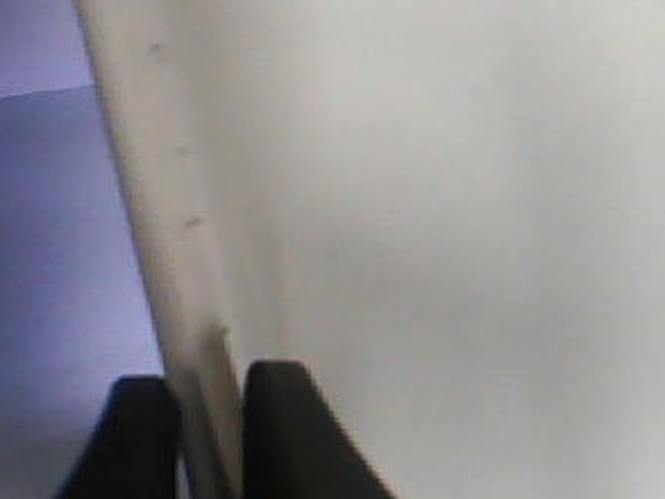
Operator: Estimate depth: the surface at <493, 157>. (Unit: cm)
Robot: Maybe 16.1 centimetres.
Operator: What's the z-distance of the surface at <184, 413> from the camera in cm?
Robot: About 11.6 centimetres from the camera.
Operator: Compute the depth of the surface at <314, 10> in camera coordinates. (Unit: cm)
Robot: Depth: 15.5 centimetres.
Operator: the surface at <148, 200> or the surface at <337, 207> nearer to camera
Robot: The surface at <148, 200> is closest.
